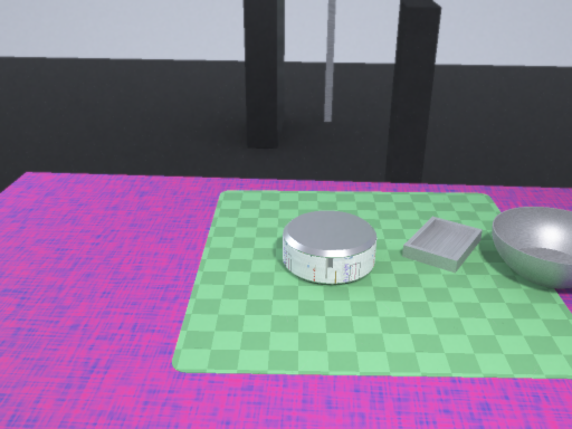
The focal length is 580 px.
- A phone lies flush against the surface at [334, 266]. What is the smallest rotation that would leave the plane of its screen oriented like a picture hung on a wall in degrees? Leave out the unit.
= 0
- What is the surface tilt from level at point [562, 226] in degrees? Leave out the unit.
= 65
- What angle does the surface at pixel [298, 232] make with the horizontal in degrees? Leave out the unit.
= 0
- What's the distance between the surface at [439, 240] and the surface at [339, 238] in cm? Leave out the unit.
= 12.0
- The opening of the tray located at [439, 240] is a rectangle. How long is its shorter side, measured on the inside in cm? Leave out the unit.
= 4.2
